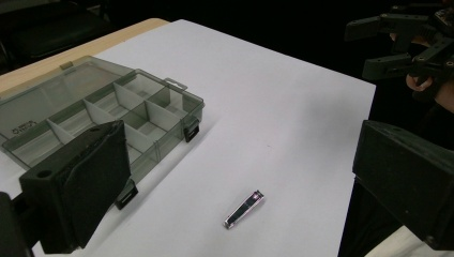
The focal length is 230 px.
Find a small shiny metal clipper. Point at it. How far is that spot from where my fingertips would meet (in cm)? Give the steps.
Where the fingertips would meet: pixel (247, 132), depth ~ 11.2 cm
Small shiny metal clipper: pixel (251, 201), depth ~ 26.3 cm
Forward = object depth - fingertip depth = 26.3 - 11.2 = 15.1 cm
Right of the fingertips ~ 1.7 cm
Down from the fingertips ~ 8.1 cm
Straight-line distance = sqrt(forward**2 + right**2 + down**2) = sqrt(15.1**2 + 1.7**2 + 8.1**2) = 17.2 cm
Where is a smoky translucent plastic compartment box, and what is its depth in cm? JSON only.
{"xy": [93, 93], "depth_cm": 31.6}
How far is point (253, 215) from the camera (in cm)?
26.1
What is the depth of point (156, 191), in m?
0.270
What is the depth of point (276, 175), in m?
0.304
